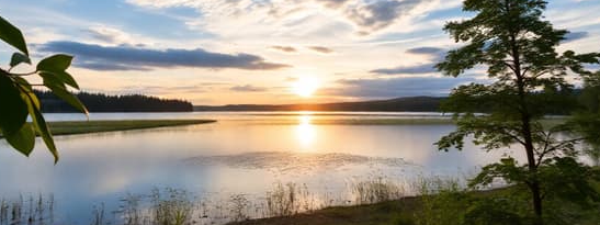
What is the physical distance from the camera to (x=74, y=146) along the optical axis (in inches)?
1063

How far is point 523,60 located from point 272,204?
10264mm

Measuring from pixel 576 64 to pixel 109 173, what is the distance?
1850cm

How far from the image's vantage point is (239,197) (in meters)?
14.0

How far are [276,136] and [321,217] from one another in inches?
1158

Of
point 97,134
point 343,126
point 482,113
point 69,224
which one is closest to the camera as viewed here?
point 482,113

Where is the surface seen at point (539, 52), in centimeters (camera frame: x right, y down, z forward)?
(264, -67, 422)

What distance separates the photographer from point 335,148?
97.7 feet

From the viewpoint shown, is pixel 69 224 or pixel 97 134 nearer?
pixel 69 224

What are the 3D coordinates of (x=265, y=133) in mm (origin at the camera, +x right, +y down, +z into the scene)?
(-4559, 2704, 44407)

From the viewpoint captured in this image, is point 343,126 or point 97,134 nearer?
point 97,134

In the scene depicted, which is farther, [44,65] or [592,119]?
[592,119]

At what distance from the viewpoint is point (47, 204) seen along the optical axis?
38.2 feet

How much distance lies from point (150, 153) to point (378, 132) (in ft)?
101

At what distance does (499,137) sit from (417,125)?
57.5m

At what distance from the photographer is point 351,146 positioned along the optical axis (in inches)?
1238

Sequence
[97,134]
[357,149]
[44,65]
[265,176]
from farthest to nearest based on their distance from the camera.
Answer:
1. [97,134]
2. [357,149]
3. [265,176]
4. [44,65]

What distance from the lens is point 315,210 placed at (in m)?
12.4

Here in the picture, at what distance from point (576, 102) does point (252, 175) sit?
50.8 feet

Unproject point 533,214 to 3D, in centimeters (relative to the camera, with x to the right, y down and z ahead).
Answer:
(236, 105, 381)

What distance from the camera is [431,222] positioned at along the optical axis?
5.35 meters

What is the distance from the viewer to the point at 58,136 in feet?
107

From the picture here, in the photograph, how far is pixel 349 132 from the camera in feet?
155
